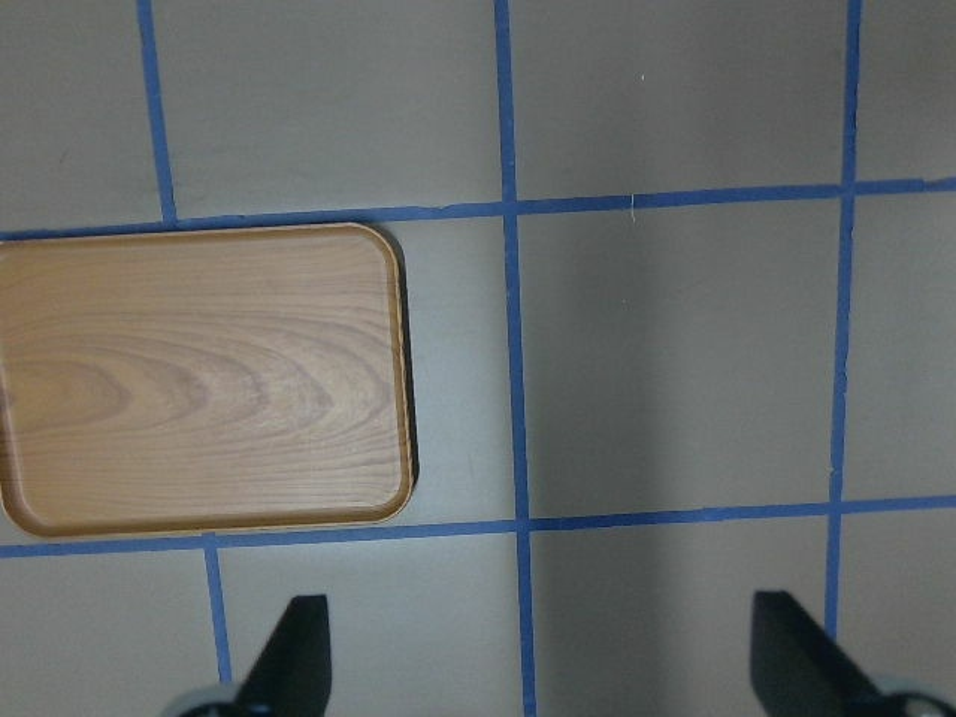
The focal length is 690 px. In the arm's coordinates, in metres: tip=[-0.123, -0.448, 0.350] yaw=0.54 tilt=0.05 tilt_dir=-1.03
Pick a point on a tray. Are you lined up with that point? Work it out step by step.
Tray: at (200, 380)
Spot straight below the gripper: (499, 362)
Error right in the picture ≈ -0.221 m
Error up in the picture ≈ -0.012 m
Picture right, in the arm's axes = (cos(yaw), sin(yaw)) = (cos(0.54), sin(0.54)) = (0.858, 0.514)
Picture up, in the arm's axes = (-sin(yaw), cos(yaw)) = (-0.514, 0.858)
Move = error right * picture right + error up * picture up = -0.221 * (0.858, 0.514) + (-0.012) * (-0.514, 0.858) = (-0.183, -0.124) m
Target = tip + move = (-0.123, -0.448) + (-0.183, -0.124) = (-0.306, -0.572) m
Length of the move = sqrt((-0.183)^2 + (-0.124)^2) = 0.221 m
Lined up (within 0.02 m)? 0.221 >= 0.02, so no
